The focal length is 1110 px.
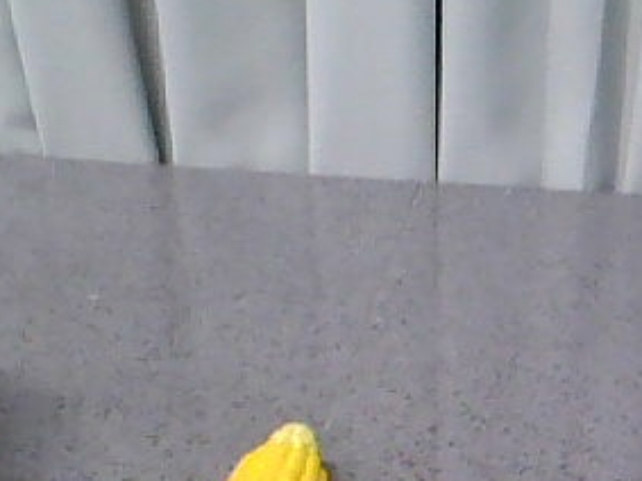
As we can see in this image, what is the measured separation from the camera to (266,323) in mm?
602

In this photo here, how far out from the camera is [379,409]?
524 millimetres

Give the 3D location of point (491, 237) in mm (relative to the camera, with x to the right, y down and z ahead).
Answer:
(105, -3, 687)

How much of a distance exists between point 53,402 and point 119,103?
0.315 metres

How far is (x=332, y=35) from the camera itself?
0.748m

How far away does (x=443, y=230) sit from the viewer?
27.54 inches

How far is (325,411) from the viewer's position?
52.4cm

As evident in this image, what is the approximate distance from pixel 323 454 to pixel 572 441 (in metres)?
0.113

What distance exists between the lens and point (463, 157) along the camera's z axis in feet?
2.509

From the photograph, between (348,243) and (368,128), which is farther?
(368,128)

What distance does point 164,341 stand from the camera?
1.932ft

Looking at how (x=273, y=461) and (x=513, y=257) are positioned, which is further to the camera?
(x=513, y=257)

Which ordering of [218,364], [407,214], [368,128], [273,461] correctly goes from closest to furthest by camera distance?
[273,461] < [218,364] < [407,214] < [368,128]

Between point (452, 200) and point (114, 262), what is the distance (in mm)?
221

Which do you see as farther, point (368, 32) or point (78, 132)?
point (78, 132)

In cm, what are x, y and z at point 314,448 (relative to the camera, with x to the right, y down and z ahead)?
(-0.3, 8.4, 45.2)

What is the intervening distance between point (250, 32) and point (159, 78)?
81 millimetres

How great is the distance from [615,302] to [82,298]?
294 mm

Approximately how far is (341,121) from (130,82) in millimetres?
149

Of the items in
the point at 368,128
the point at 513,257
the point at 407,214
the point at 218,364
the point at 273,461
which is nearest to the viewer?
the point at 273,461

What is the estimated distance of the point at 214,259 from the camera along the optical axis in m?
0.670

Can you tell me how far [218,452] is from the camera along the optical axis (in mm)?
499

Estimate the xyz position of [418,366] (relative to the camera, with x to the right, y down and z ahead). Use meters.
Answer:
(0.049, 0.063, 0.556)
